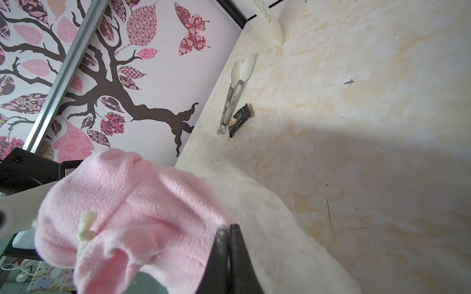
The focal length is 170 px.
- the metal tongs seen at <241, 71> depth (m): 0.504
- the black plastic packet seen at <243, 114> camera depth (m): 0.429
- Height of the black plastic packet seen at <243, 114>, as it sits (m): 0.018
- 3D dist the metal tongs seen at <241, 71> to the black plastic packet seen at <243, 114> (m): 0.153
